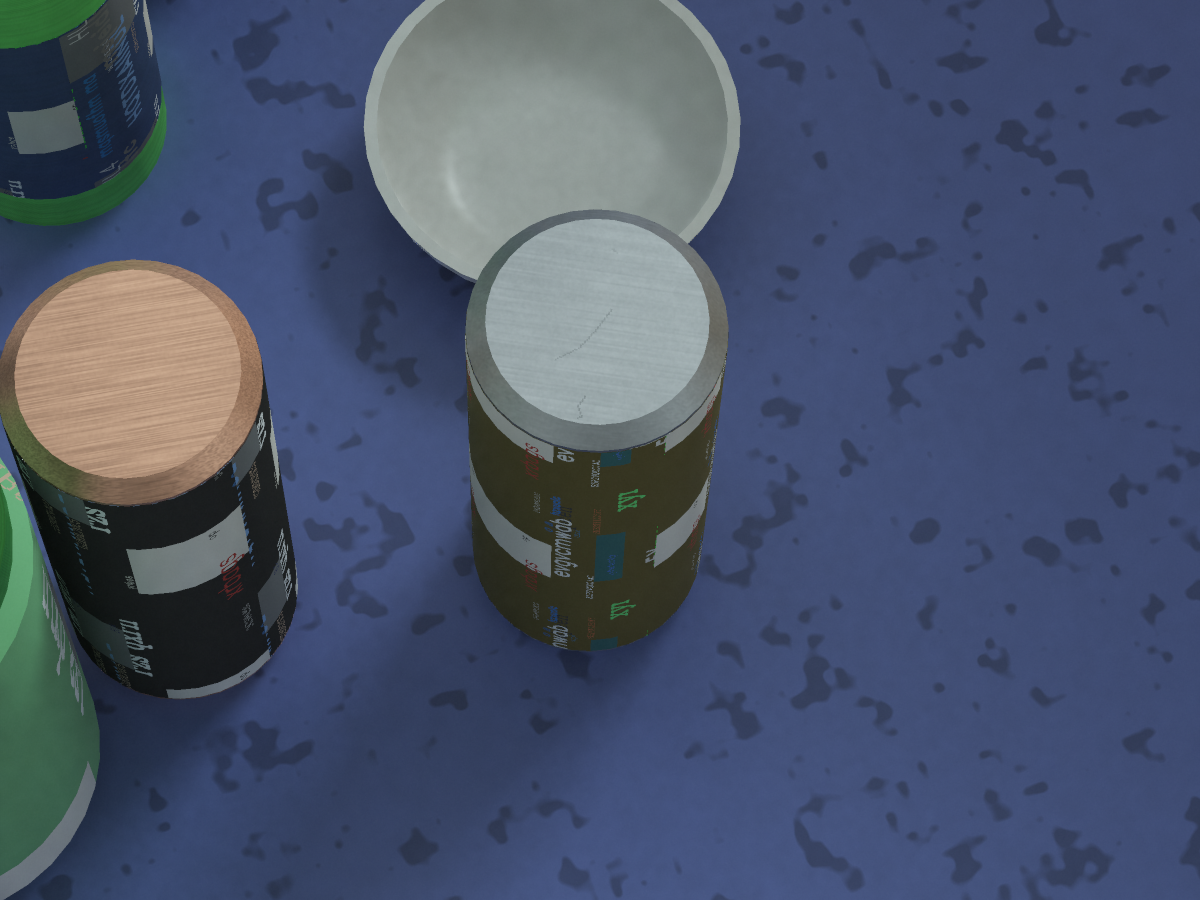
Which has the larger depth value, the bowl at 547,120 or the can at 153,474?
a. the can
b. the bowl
b
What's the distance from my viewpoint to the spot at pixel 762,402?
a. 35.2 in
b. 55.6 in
a
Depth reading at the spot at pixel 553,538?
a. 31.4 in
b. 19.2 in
a
